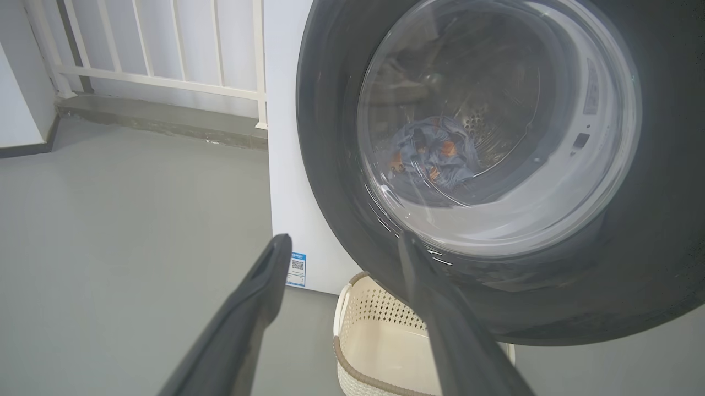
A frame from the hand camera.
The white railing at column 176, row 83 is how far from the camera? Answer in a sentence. I'd say 1.144 metres.
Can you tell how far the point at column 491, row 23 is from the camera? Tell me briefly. Roughly 0.340 metres.
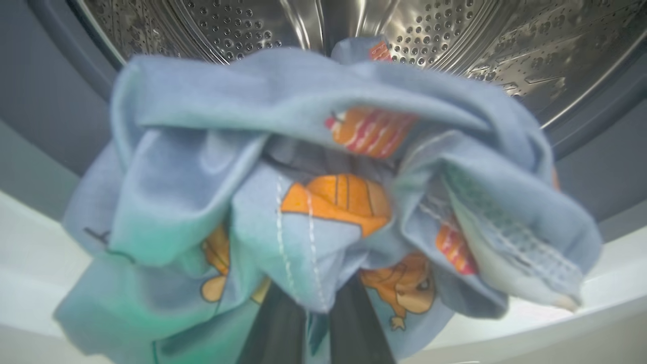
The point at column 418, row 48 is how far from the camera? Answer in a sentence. I'd say 0.353 metres.
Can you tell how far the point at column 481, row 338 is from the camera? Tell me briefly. Roughly 0.185 metres.
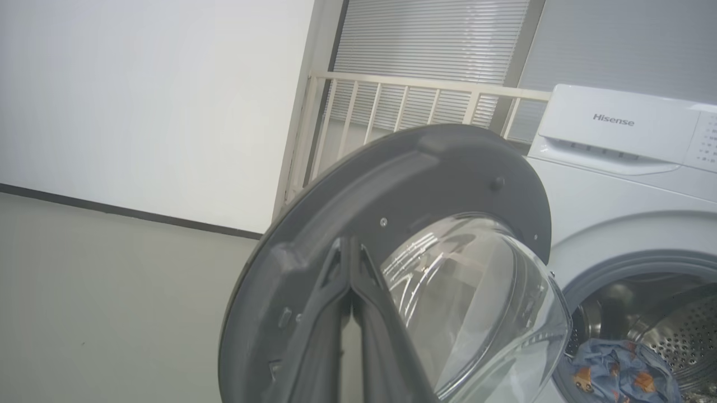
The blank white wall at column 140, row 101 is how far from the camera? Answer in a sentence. I'd say 1.236 metres.
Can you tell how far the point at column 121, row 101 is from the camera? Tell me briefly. Roughly 1.225 metres.
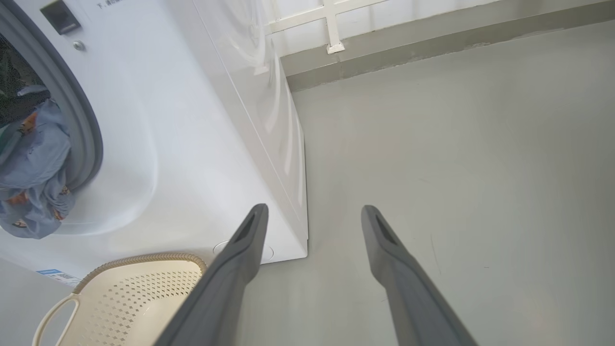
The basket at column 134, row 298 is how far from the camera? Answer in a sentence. I'd say 0.447 metres.
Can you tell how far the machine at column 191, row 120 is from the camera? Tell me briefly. Roughly 0.222 metres.
